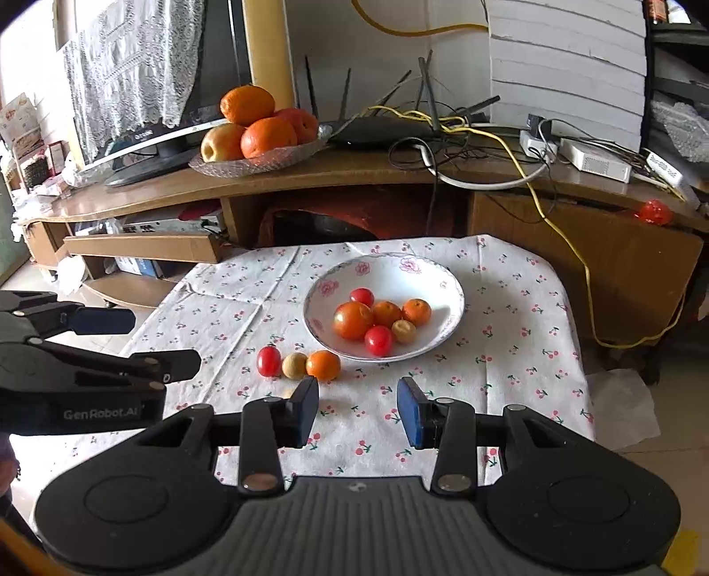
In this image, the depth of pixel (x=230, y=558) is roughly 3.6 cm.
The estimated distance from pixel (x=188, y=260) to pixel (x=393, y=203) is 37.9 cm.
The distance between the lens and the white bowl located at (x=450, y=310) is 34.5 cm.
